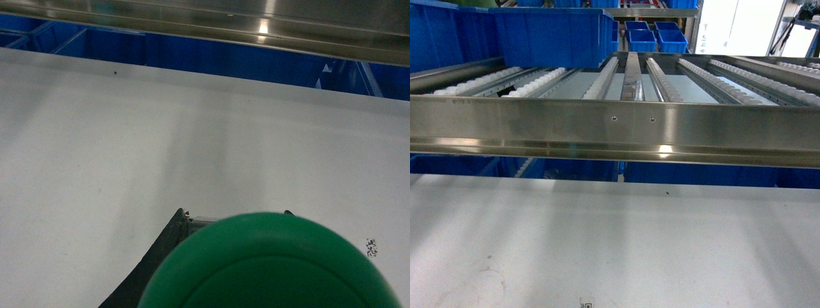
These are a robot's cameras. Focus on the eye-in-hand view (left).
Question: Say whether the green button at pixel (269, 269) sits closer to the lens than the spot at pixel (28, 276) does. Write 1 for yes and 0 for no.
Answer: 1

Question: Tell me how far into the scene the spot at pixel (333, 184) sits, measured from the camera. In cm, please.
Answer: about 29.1 centimeters

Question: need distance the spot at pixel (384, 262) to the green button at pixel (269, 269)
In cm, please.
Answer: about 25.4 centimeters

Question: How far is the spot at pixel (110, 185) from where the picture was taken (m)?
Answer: about 0.277 meters

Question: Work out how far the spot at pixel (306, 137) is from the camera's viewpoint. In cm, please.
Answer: about 32.8 centimeters

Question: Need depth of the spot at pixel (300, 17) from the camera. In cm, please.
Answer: about 27.4 centimeters

